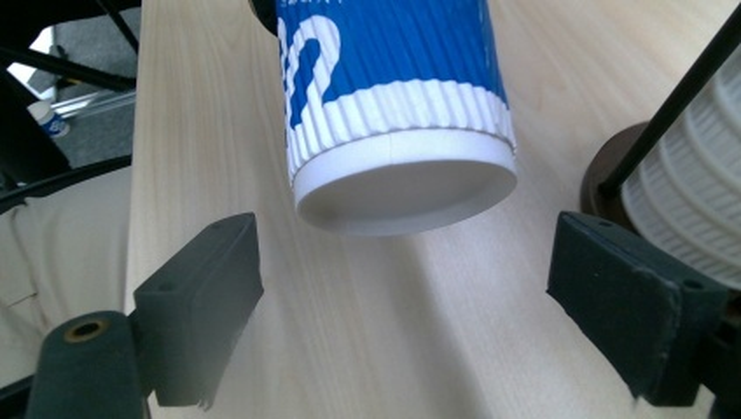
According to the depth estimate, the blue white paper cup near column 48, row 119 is 42 inches from the camera.
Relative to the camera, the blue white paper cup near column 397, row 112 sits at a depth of 3 inches.
